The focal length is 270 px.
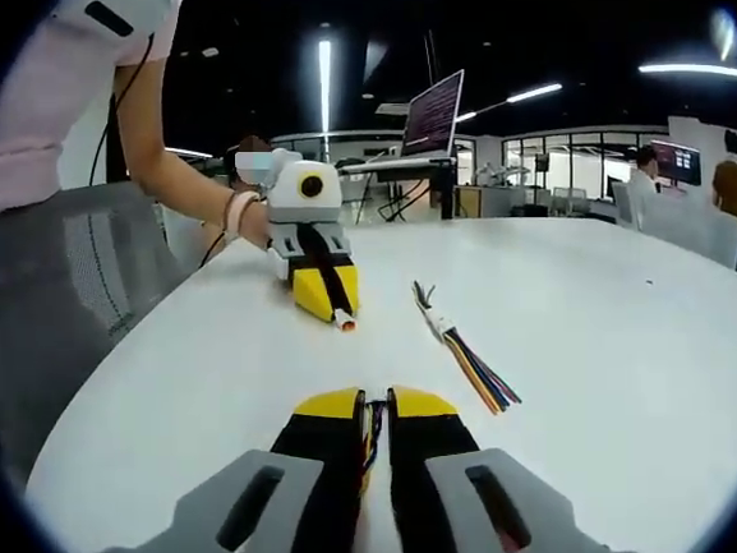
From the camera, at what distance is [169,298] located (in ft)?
0.836

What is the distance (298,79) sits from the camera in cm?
309.0

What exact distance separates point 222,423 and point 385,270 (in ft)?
0.792

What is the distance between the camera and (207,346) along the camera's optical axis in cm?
16.9

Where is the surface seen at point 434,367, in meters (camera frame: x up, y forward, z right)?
(-0.053, 0.146, 0.038)

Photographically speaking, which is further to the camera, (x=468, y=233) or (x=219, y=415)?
(x=468, y=233)

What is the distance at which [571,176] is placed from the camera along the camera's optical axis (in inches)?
169.04

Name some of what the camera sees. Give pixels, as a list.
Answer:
- light band [236, 211]

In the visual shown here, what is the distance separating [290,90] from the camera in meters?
3.380

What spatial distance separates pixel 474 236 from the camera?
1.540 feet

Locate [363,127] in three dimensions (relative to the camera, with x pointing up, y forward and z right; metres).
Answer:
(3.355, 5.392, -0.124)

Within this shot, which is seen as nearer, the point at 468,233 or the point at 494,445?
the point at 494,445

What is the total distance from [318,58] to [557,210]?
4.982m

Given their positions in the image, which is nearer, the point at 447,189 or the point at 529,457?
the point at 529,457

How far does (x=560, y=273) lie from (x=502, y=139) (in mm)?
6679

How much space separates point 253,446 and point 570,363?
0.592 feet

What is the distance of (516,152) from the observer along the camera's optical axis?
5210mm

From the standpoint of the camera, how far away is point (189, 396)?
0.391 ft
